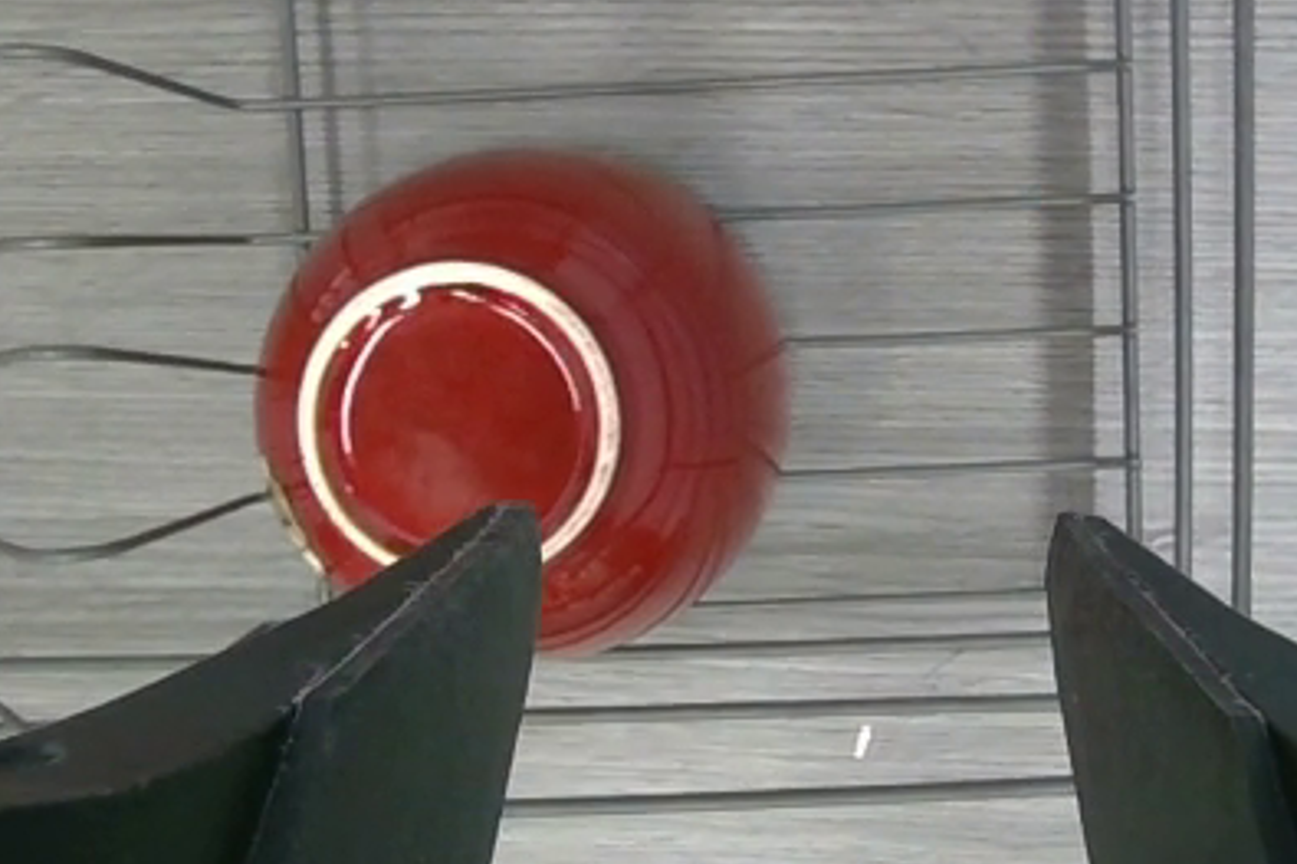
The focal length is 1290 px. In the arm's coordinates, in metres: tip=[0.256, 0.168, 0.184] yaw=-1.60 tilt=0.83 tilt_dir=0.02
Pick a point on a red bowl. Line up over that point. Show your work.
Red bowl: at (536, 330)
Where the gripper would land: (834, 432)
Offset right in the image ≈ -0.051 m
Offset up in the image ≈ 0.026 m
Image right, in the arm's axes = (cos(yaw), sin(yaw)) = (cos(-1.60), sin(-1.60)) = (-0.029, -1.000)
Image up, in the arm's axes = (-sin(yaw), cos(yaw)) = (1.000, -0.029)
Move = offset right × image right + offset up × image up = -0.051 × (-0.029, -1.000) + 0.026 × (1.000, -0.029) = (0.027, 0.050) m
Target = tip + move = (0.256, 0.168) + (0.027, 0.050) = (0.283, 0.218) m
Length of the move = √(0.027² + 0.050²) = 0.057 m
Lined up before the move (within 0.02 m)? 0.057 ≥ 0.02, so no
